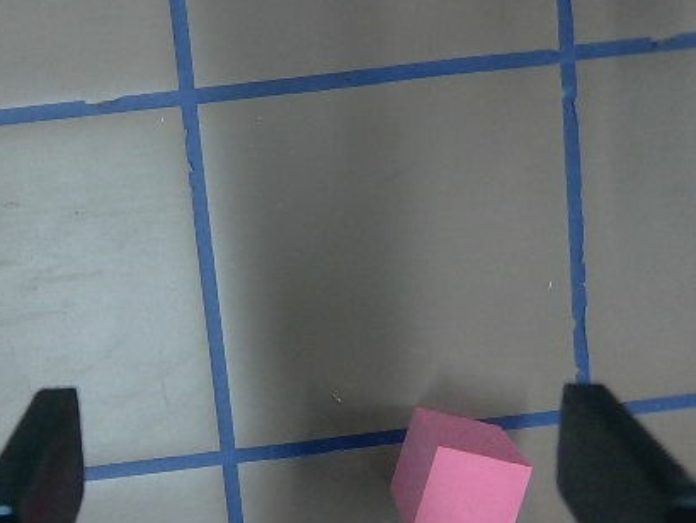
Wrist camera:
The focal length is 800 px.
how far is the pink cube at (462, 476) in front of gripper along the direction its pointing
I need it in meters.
0.29 meters.
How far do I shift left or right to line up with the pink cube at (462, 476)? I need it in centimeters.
10 centimeters right.
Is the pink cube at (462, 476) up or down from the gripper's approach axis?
Down.
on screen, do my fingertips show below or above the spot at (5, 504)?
Above.
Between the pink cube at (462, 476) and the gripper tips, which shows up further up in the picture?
The gripper tips.
